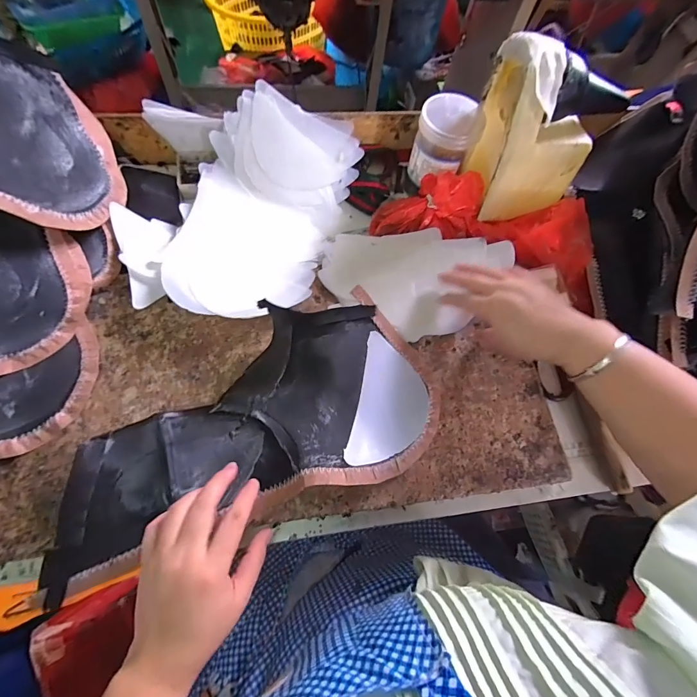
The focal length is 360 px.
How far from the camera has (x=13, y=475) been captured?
340 mm

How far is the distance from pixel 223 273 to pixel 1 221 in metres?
0.209

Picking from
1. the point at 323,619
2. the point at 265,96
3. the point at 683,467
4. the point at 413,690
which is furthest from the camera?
the point at 265,96

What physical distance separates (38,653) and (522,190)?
4.368ft

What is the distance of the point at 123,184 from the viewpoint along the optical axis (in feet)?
1.531

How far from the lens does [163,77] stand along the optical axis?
1.382 metres

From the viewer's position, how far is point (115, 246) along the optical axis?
444 millimetres

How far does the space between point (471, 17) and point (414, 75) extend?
0.289 meters

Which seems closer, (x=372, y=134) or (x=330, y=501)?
(x=330, y=501)

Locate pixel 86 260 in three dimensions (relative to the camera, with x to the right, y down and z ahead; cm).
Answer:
(-30.9, -10.3, 42.0)

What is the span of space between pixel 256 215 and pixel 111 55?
1418mm

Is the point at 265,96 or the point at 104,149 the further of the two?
the point at 265,96

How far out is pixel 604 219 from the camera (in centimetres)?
51.9

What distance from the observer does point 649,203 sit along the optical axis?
47.3cm

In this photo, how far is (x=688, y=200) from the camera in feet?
1.393

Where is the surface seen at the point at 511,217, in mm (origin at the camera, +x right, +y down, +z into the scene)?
(239, -193, 524)

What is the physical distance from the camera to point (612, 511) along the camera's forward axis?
0.691 m

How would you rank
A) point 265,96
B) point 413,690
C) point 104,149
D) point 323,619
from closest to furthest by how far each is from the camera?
point 413,690 → point 323,619 → point 104,149 → point 265,96

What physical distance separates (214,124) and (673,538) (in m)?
0.654

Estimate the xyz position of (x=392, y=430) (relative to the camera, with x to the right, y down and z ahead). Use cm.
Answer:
(4.7, 8.7, 37.9)

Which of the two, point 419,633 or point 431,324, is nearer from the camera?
point 419,633

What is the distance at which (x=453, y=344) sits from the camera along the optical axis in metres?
0.439

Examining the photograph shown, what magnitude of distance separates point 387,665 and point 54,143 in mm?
578
